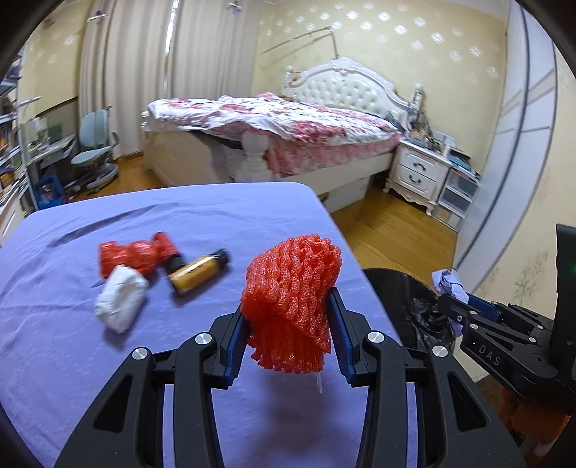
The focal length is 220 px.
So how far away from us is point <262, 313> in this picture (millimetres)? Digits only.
93
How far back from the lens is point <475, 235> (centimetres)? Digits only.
103.3
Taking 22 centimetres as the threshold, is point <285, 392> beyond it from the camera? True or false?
False.
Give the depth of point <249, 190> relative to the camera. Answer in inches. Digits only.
15.1
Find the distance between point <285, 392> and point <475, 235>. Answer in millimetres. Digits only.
1483
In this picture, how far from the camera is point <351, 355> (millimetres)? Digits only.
69
